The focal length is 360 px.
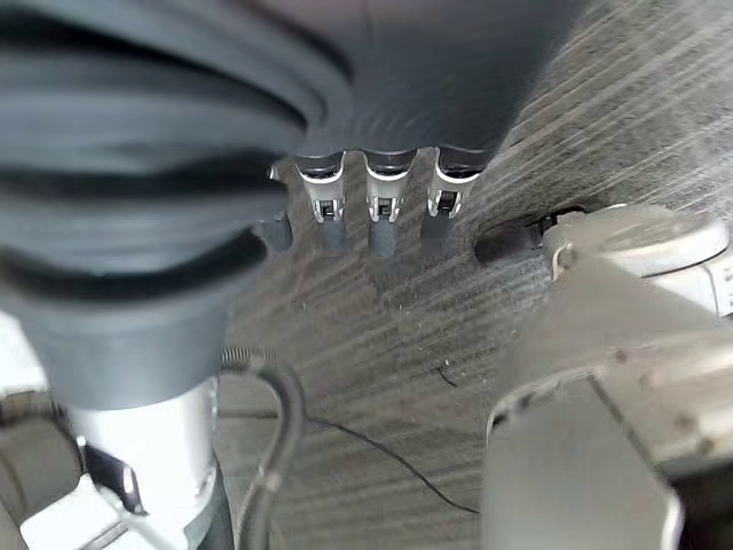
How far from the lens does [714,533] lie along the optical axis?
102mm

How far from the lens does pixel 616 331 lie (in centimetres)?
17.9

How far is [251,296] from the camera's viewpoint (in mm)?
817

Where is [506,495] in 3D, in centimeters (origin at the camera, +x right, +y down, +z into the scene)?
(6.2, 7.9, 14.3)

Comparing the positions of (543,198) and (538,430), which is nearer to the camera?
(538,430)

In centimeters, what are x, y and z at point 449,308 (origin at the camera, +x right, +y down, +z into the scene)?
(18.2, 2.7, 65.7)

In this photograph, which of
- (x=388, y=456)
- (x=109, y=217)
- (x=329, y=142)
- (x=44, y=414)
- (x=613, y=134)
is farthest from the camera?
(x=388, y=456)

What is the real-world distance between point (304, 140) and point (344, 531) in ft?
3.44

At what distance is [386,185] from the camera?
0.498ft

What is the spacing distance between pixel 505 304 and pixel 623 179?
0.792ft

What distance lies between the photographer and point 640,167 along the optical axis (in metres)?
0.50

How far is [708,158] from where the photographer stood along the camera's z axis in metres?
0.47

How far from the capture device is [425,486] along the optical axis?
2.574 ft

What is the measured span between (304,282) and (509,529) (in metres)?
0.65

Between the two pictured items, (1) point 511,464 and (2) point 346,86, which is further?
(1) point 511,464

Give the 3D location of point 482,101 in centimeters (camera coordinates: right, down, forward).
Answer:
(2.7, -4.0, 7.4)

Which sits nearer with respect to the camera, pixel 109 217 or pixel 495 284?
pixel 109 217

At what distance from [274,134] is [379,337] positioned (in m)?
0.68

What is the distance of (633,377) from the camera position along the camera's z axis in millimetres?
147

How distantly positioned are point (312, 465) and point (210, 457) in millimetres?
899

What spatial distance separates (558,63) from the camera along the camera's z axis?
19.71 inches

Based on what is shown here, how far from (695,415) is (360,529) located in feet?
3.08

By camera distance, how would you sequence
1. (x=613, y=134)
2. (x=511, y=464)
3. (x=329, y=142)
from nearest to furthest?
(x=329, y=142) < (x=511, y=464) < (x=613, y=134)
